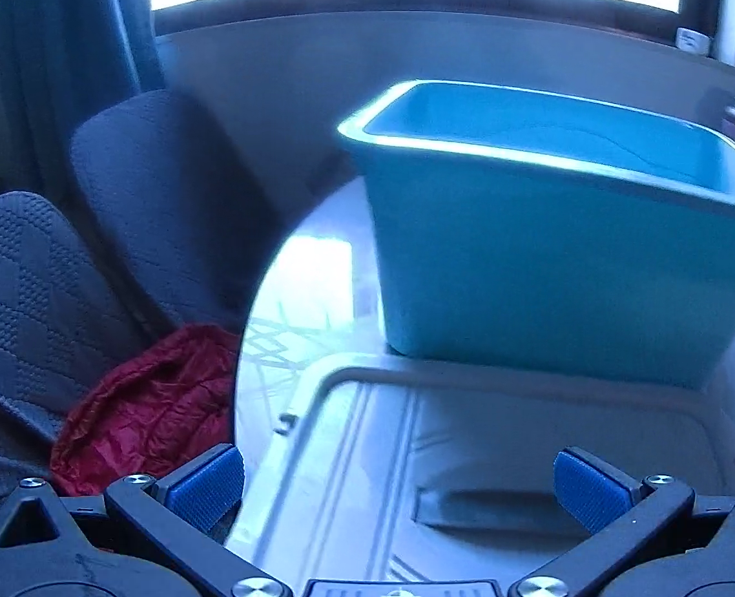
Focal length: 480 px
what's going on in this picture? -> an open gripper with blue finger pads is over a pale plastic lid on a shiny white table, with a teal tub behind it and padded chairs and some red fabric off to the left.
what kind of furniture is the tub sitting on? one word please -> table
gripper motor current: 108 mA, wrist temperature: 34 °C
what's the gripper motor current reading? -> the gripper motor current is 108 mA.
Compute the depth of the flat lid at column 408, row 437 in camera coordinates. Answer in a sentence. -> The depth is 11.6 in.
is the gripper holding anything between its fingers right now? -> no, the gripper's fingers are open and empty.
